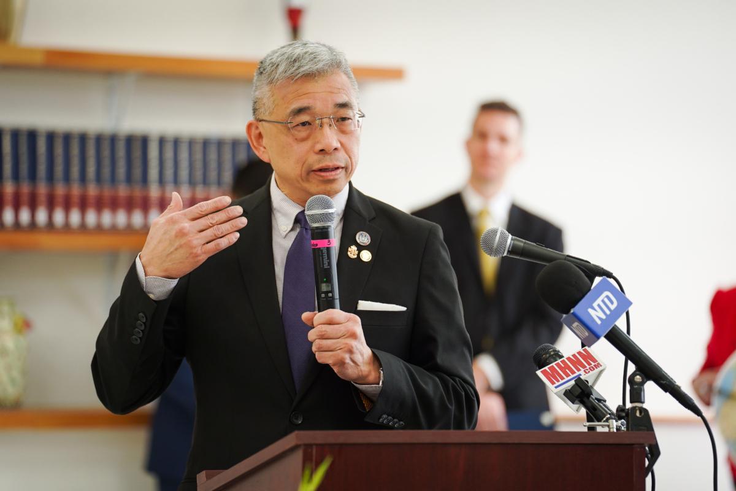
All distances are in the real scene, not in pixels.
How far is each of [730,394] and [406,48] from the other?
6.44 metres

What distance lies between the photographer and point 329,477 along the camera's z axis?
2691 mm

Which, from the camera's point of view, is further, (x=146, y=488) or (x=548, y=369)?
(x=146, y=488)

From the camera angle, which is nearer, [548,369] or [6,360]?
[548,369]

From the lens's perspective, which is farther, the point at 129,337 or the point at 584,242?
the point at 584,242

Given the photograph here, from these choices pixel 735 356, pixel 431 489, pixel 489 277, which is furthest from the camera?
pixel 489 277

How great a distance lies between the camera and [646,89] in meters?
9.63

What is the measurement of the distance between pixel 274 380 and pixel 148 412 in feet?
15.1

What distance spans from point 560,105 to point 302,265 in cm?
563

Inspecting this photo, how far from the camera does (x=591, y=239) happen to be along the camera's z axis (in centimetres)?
950

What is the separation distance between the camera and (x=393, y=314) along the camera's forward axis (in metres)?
3.90

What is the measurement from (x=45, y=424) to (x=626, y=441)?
17.8 ft

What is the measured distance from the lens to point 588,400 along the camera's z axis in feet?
10.4

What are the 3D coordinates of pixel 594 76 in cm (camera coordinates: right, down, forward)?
(106, -79, 956)

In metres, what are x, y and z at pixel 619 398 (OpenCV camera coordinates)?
(1.15, 0.70, 9.32)

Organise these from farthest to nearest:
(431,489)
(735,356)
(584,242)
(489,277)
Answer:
1. (584,242)
2. (489,277)
3. (735,356)
4. (431,489)

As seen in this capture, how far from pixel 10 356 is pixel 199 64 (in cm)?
140

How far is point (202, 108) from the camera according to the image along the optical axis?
8.84 m

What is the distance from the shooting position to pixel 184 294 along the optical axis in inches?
157

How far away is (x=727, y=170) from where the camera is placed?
9.73 meters

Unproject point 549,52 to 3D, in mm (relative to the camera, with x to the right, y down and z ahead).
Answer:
(842, -896, 9516)

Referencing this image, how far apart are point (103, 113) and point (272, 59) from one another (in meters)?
4.63

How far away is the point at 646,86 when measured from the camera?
31.6 feet
